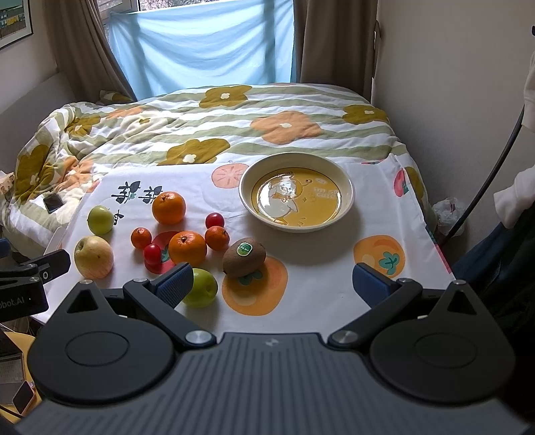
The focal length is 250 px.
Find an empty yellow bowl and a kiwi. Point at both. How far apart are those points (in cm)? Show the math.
Empty yellow bowl: pixel (296, 197), depth ≈ 44.9 cm
Kiwi: pixel (244, 257), depth ≈ 33.0 cm
Offset in the image plane ≈ 11.8 cm
Depth offset = 44.9 - 33.0 = 11.9 cm
Total distance = √(offset in the image plane² + depth offset²) = √(11.8² + 11.9²) = 16.8 cm
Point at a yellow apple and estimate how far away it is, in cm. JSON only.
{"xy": [94, 257], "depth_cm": 30.9}
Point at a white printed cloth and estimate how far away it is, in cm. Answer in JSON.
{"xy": [318, 291], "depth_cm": 32.8}
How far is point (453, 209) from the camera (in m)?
0.76
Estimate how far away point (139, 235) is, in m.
0.37
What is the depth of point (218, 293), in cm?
32.9
